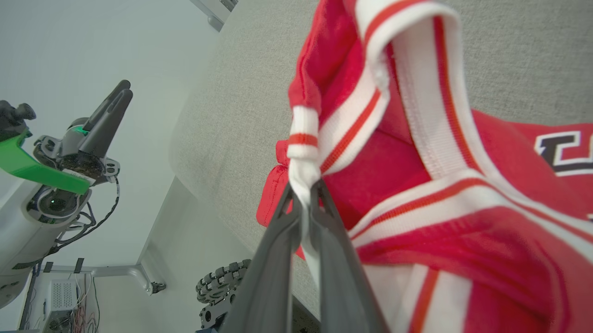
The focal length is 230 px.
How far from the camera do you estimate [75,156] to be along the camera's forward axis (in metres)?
0.246

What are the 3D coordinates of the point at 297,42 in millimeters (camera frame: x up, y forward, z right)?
(186, 345, 3)

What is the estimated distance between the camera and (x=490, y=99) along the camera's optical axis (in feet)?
0.546

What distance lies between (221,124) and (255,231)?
227 mm

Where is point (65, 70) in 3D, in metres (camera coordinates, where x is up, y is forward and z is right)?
(0.256, 0.589, -0.626)

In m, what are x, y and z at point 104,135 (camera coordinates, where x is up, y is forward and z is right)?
(0.035, 0.263, -0.227)

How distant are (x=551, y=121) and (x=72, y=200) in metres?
0.453

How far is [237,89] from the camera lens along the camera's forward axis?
1.405 feet

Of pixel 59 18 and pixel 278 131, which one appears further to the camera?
pixel 59 18

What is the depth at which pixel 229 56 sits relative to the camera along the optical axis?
0.505 metres

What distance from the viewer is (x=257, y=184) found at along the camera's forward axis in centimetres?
32.2

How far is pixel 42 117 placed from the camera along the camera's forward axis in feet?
1.948

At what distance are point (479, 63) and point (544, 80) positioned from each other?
0.045 m

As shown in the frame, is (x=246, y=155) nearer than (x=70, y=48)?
Yes

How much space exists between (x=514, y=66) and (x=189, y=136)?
0.547 meters

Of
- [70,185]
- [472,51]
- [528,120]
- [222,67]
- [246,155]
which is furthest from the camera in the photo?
[222,67]

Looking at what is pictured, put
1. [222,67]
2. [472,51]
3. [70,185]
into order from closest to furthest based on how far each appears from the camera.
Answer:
[472,51]
[70,185]
[222,67]

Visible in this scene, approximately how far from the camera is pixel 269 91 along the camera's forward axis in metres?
0.352

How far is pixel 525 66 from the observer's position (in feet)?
0.517

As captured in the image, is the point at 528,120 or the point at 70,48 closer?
the point at 528,120

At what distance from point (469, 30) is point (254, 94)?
0.953ft

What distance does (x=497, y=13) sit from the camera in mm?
180

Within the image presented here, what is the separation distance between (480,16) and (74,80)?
885 millimetres
